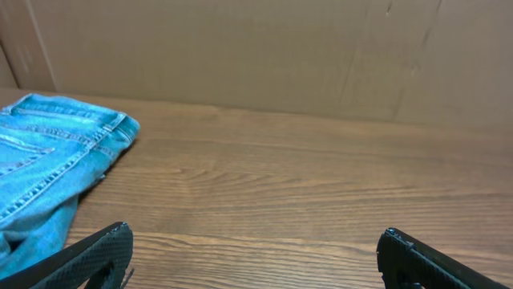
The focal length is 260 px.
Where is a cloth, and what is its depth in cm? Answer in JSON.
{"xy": [66, 136], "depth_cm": 36.3}
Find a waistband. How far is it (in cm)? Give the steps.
Pixel: (40, 104)
Edges: (18, 101), (139, 127)
Apparent size = √((139 − 18)² + (127 − 101)²) = 124 px
Real size ≈ 19.7 cm
Depth = focal length × real size / apparent size = 260 × 19.7 / 124 = 41.3 cm
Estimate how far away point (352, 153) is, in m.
0.487
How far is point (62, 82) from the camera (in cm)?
57.7
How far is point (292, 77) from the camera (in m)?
0.579
